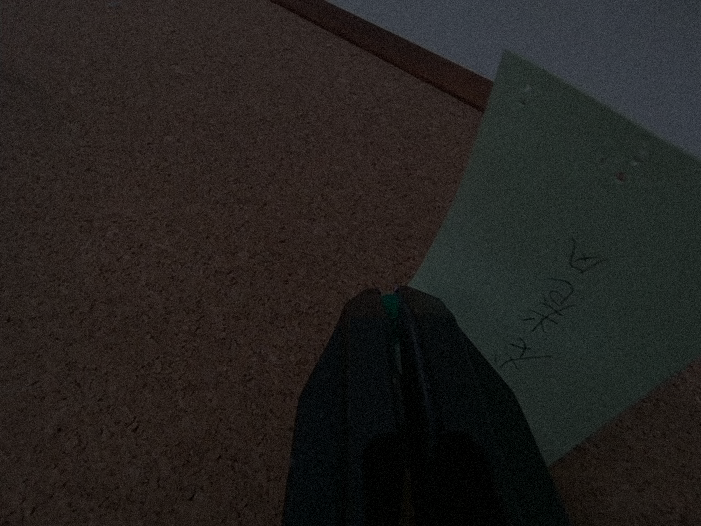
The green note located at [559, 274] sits 0.079 m from the camera.
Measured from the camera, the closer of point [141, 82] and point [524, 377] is point [524, 377].
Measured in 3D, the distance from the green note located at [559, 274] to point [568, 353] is 0.016 m.
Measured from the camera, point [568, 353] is 0.082 m away.
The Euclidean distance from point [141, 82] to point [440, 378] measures 0.170 m.
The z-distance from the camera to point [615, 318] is 0.072 m.
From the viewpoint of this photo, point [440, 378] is 0.065 m away.
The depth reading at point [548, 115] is 0.072 m.
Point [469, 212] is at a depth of 0.092 m.
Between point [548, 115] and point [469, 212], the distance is 0.026 m.
